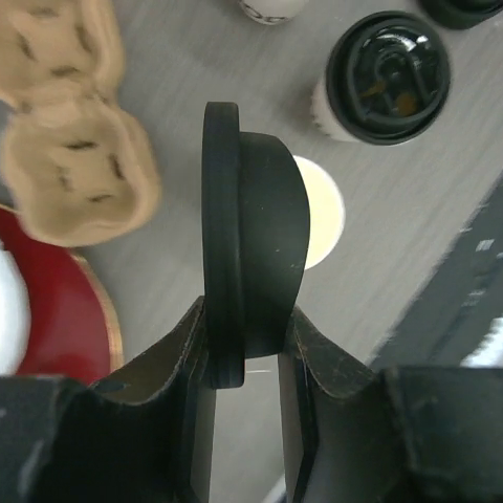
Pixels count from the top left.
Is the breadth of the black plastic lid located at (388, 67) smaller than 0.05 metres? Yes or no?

no

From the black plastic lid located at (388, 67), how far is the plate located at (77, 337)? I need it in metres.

roughly 0.365 metres

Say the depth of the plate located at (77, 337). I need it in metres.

roughly 0.409 metres

